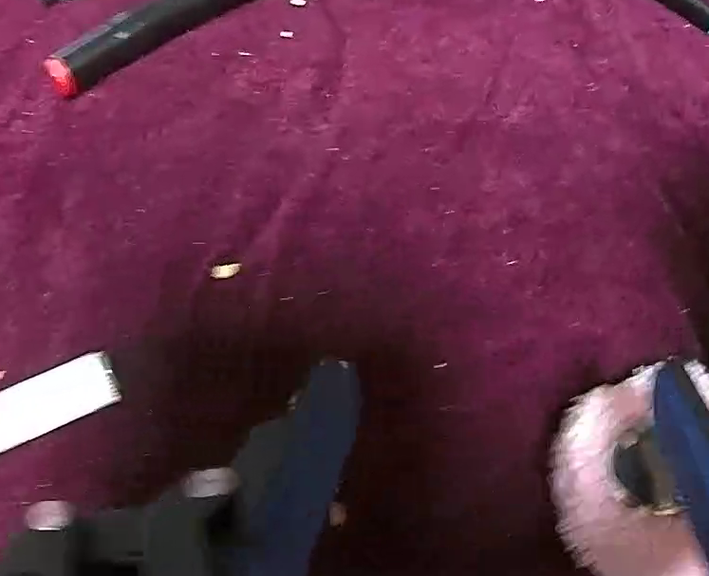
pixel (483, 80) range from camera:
195 millimetres.
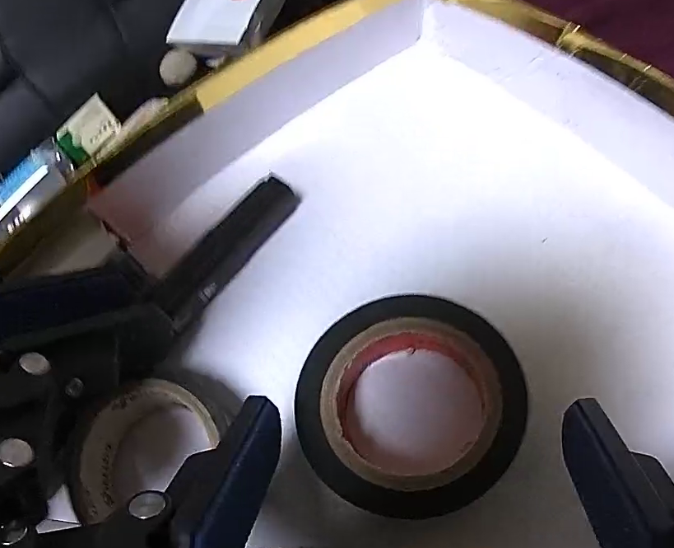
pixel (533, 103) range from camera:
178 millimetres.
